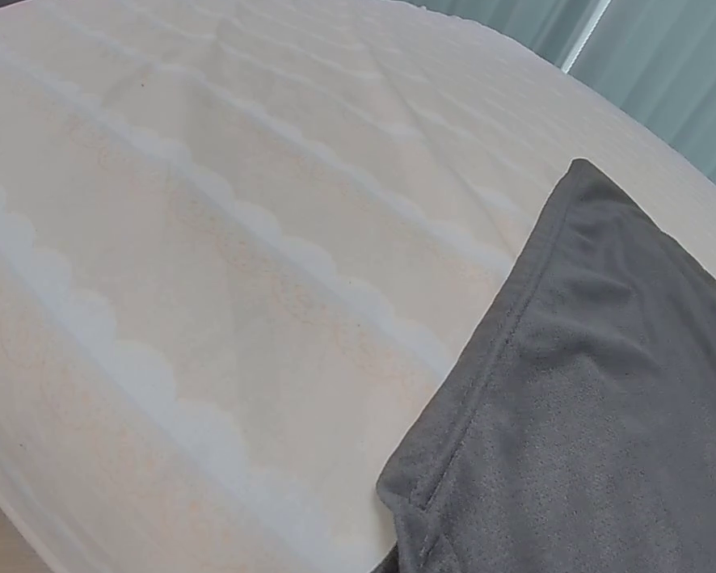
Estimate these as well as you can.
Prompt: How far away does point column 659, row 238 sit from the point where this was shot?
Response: It's 0.305 m away.

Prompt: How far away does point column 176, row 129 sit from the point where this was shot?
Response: It's 0.215 m away.

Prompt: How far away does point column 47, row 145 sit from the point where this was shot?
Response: It's 0.182 m away.

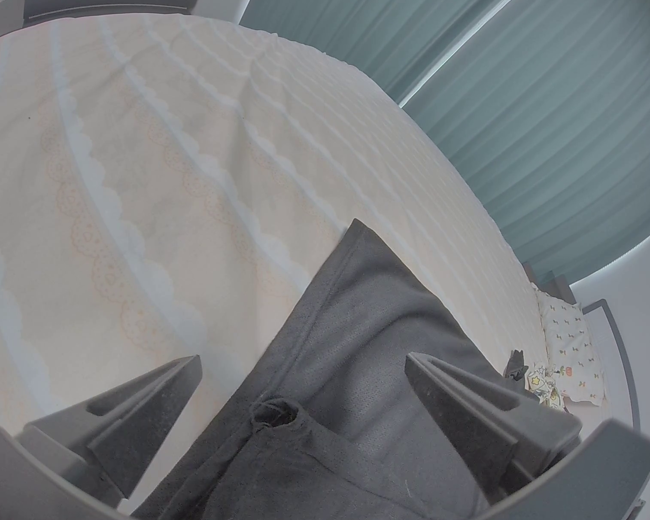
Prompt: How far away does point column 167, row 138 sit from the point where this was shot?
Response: It's 0.134 m away.

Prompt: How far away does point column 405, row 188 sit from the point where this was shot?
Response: It's 0.367 m away.

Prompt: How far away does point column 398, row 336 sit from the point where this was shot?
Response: It's 0.176 m away.

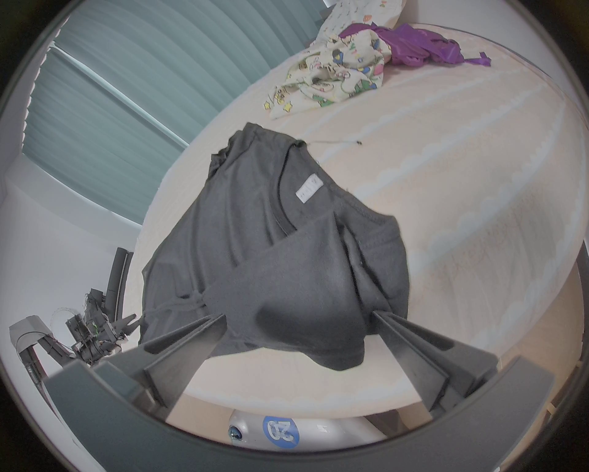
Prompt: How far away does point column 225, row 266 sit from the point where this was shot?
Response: It's 0.193 m away.

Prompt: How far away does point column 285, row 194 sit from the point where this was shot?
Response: It's 0.188 m away.

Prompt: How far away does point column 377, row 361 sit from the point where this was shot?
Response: It's 0.084 m away.

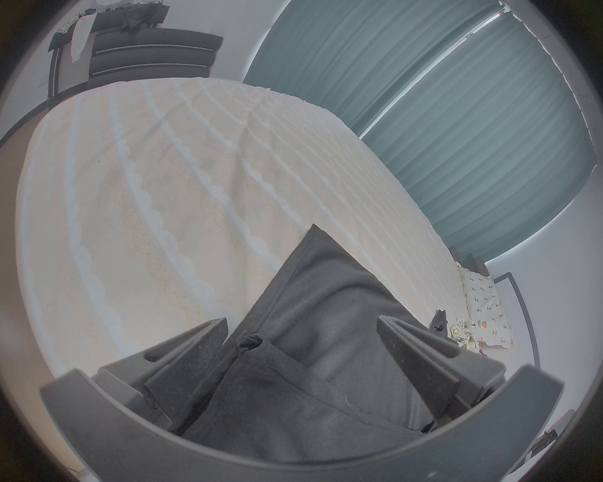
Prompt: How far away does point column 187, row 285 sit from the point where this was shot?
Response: It's 0.119 m away.

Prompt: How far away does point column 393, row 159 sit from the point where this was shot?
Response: It's 1.213 m away.

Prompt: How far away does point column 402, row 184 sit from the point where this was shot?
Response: It's 1.278 m away.

